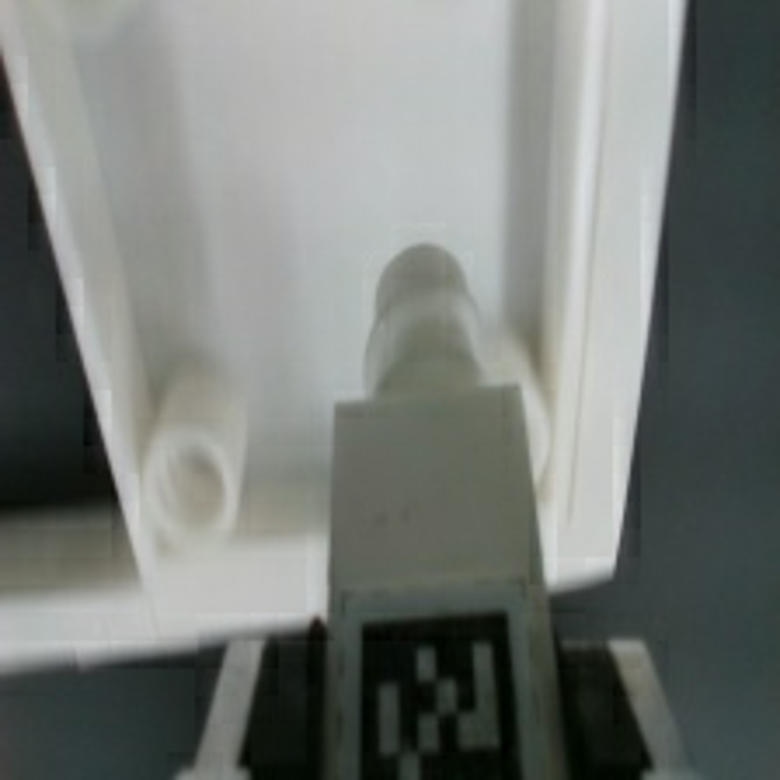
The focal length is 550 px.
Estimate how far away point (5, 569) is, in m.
0.222
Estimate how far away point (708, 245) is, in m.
0.213
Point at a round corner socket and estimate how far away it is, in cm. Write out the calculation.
Pixel: (189, 489)
Endpoints: (147, 452), (240, 463)
Span in pixels = √((240 − 147)² + (463 − 452)²) = 94 px
Real span ≈ 3.3 cm
Depth = focal length × real span / span in pixels = 550 × 3.3 / 94 = 19.3 cm
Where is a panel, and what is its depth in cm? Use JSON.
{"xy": [210, 210], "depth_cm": 19.5}
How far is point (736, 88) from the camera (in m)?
0.193
